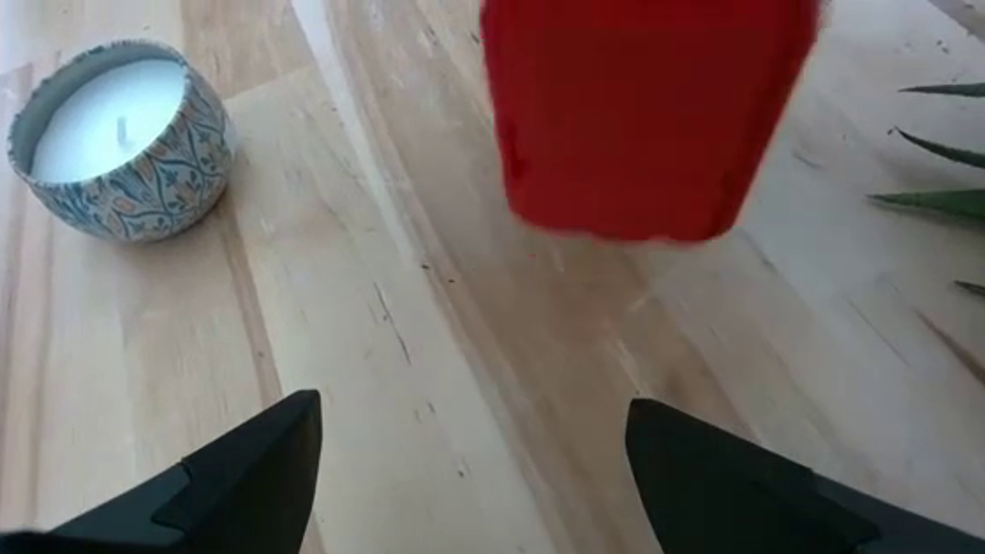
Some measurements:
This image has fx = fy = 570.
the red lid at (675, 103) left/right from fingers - 3 centimeters to the right
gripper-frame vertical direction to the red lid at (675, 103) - up
